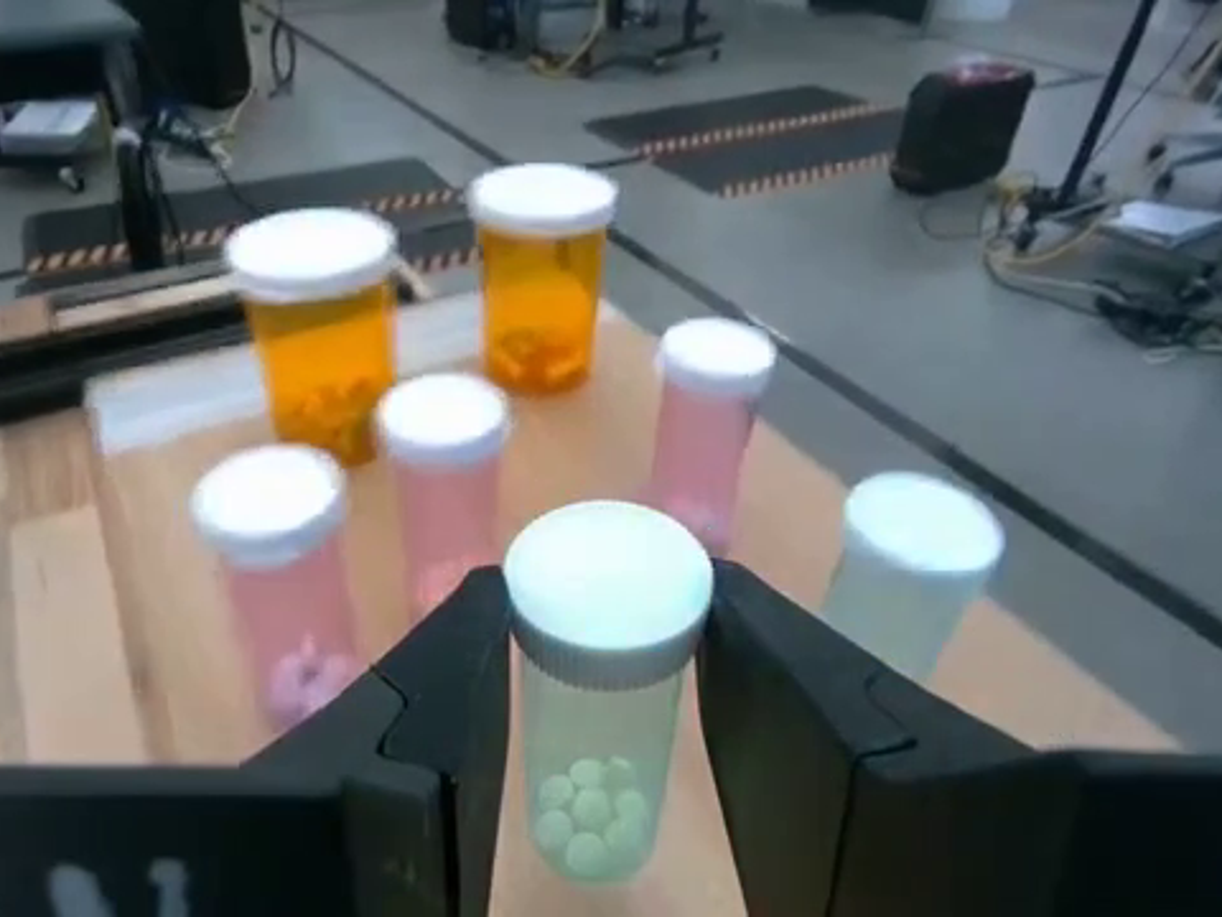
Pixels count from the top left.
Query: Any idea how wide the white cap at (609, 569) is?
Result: 2.4 centimetres
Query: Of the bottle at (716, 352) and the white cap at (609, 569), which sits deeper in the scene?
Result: the bottle
